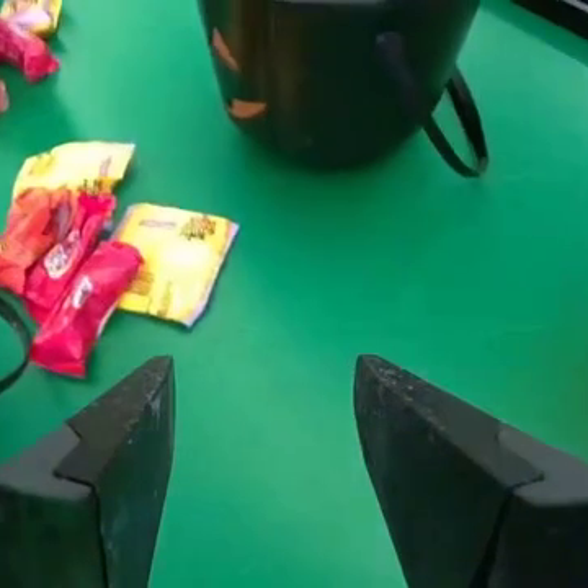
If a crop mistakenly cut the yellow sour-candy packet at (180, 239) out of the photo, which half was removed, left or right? left
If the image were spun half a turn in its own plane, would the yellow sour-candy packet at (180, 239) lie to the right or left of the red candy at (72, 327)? left
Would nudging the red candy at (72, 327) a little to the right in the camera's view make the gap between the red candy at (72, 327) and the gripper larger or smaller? smaller
